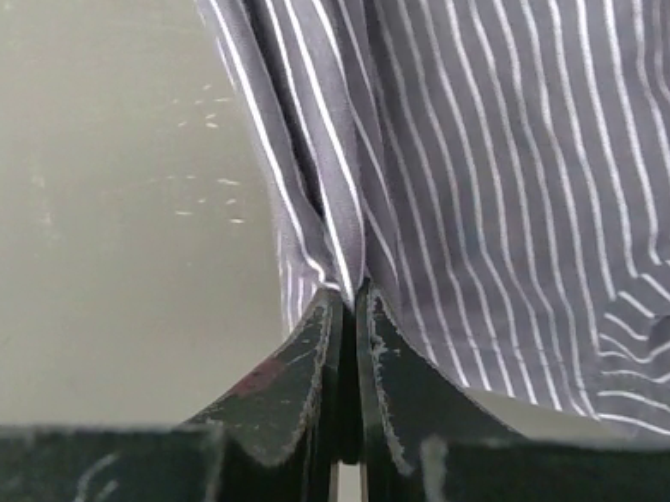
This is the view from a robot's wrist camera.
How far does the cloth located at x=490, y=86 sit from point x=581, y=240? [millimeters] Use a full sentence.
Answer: The 3D distance between point x=581, y=240 and the cloth located at x=490, y=86 comes to 48 mm.
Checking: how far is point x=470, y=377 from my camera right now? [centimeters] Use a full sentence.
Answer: Relative to the camera, point x=470, y=377 sits at a depth of 19.8 cm.
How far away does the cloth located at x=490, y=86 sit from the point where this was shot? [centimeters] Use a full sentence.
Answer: In camera coordinates, the cloth located at x=490, y=86 has a depth of 17.6 cm.
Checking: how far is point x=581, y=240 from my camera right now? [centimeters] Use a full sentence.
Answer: Looking through the camera, point x=581, y=240 is about 17.5 cm away.
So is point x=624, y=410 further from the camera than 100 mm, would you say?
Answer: yes
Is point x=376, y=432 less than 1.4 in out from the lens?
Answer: no
